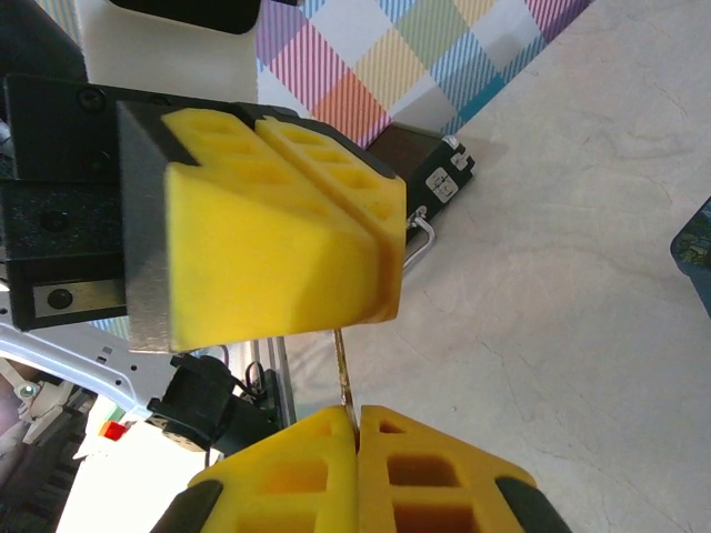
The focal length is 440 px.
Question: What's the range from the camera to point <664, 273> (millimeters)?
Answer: 317 mm

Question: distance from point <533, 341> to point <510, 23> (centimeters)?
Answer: 54.8 cm

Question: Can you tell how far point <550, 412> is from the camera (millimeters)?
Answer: 315 mm

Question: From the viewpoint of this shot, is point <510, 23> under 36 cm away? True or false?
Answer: false

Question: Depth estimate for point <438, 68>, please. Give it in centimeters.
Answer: 67.8 cm

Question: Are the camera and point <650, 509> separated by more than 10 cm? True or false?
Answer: true

